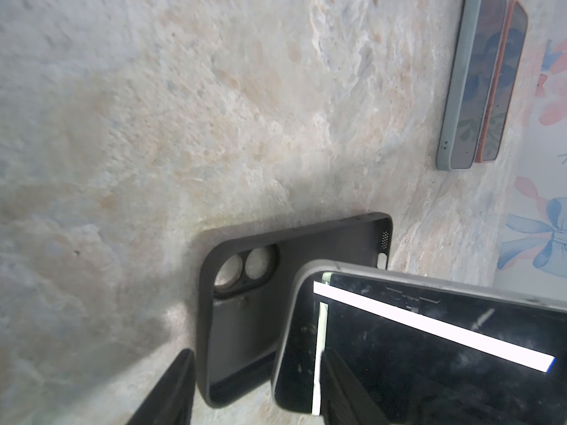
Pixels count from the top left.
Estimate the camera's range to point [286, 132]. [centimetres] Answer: 12.4
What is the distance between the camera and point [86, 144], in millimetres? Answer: 71
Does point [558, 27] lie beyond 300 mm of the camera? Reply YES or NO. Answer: YES
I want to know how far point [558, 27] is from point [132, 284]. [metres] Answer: 0.757
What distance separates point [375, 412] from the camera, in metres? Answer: 0.066
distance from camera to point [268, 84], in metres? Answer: 0.112
